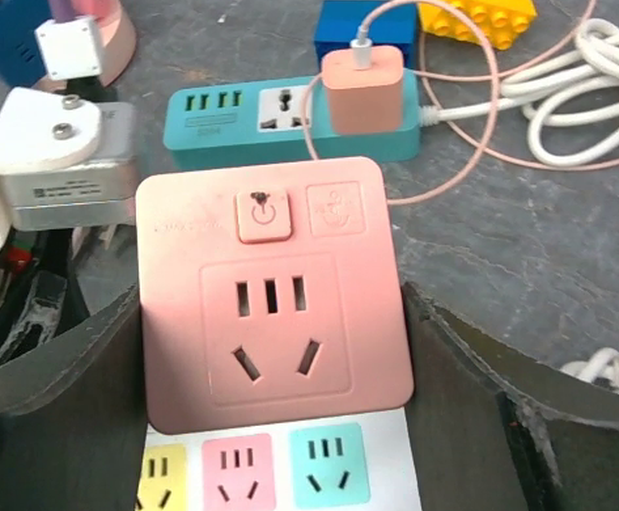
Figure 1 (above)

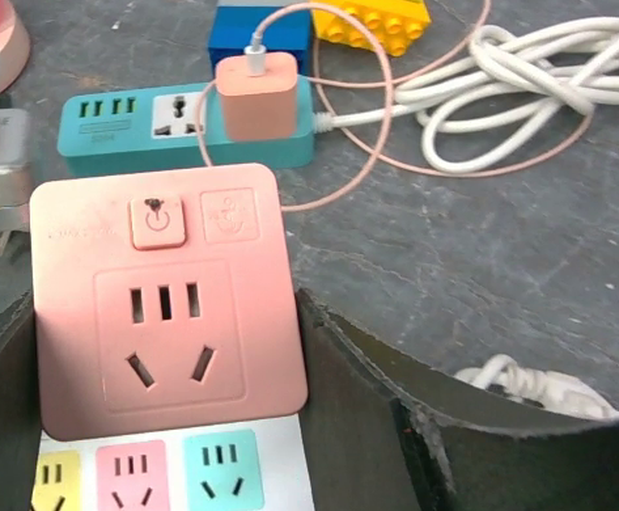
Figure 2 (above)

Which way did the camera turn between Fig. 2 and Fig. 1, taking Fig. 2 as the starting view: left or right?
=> Left.
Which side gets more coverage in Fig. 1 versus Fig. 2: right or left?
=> Left.
